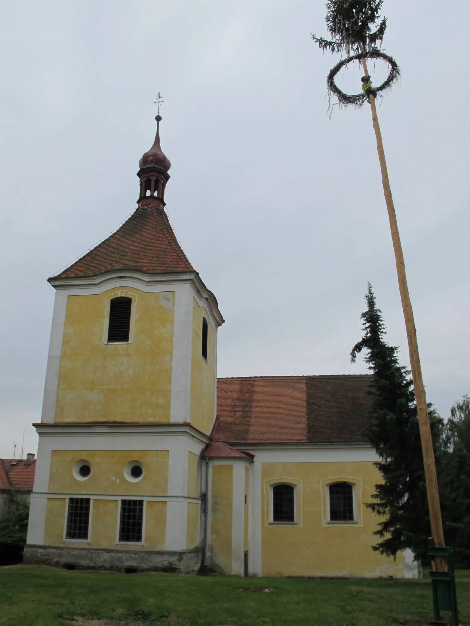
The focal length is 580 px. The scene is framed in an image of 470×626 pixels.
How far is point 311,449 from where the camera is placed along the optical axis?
2302cm

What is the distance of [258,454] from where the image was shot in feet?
76.5

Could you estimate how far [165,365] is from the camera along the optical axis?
20.1 m

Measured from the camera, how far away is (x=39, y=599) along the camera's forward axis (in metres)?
10.8

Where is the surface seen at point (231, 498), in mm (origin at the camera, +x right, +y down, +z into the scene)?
(-111, 6701, 20782)

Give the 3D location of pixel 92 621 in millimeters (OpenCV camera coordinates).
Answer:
(-2389, 5159, 9559)

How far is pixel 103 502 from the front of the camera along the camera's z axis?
1890cm

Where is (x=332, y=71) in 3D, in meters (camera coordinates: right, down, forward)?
(2.33, -5.77, 13.92)

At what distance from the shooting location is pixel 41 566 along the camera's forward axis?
1788 centimetres

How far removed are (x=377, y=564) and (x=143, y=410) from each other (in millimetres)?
10448

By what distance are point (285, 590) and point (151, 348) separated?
9390 millimetres

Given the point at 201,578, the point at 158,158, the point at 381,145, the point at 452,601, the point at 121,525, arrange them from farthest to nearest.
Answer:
1. the point at 158,158
2. the point at 121,525
3. the point at 201,578
4. the point at 381,145
5. the point at 452,601

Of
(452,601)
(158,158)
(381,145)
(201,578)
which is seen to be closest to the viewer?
(452,601)

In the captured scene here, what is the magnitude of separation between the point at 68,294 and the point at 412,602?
50.6 feet

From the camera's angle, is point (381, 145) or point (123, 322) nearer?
point (381, 145)

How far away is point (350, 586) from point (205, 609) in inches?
230

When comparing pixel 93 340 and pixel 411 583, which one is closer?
pixel 411 583

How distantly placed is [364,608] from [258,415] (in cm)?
1370

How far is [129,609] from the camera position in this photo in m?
10.4

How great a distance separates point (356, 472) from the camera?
22575 mm

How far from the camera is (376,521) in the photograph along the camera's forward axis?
21779mm

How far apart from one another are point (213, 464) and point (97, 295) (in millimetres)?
7616

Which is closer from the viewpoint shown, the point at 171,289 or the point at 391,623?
the point at 391,623
